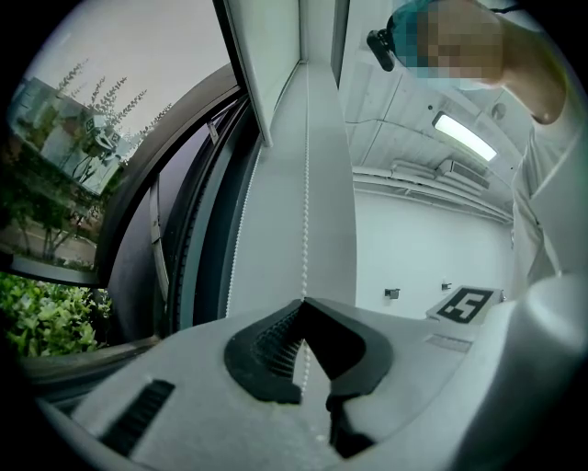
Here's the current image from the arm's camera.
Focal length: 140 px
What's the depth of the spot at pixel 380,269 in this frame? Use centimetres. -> about 161.8 centimetres
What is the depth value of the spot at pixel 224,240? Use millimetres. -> about 225 millimetres
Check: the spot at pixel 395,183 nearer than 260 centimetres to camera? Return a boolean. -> true
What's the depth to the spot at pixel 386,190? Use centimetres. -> about 180.6 centimetres
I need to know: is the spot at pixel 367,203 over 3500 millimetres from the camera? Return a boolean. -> false
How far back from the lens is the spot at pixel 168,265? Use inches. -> about 7.9 inches
